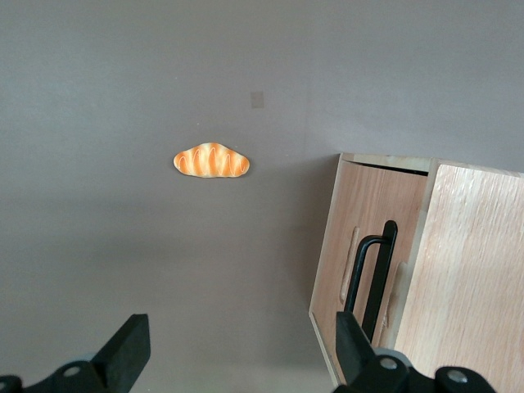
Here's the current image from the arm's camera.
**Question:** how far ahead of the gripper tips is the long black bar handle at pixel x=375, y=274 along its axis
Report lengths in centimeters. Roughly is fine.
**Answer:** 21 centimeters

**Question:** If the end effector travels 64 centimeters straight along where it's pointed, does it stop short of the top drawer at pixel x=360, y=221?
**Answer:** No

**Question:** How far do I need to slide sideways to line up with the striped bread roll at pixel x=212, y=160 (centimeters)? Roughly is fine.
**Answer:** Left 8 centimeters

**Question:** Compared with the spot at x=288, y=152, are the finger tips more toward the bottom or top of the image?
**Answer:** Bottom

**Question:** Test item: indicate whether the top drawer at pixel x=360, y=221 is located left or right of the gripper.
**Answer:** Right

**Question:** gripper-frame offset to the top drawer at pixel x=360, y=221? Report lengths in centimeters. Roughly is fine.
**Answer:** Right 16 centimeters, down 3 centimeters, forward 30 centimeters

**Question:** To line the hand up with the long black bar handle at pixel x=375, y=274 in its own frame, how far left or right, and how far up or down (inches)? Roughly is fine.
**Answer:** Right 6 inches, down 3 inches

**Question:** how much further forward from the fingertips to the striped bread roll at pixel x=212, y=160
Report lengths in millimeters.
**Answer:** 419 millimeters

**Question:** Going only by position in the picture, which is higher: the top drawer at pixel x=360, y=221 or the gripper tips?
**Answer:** The top drawer at pixel x=360, y=221

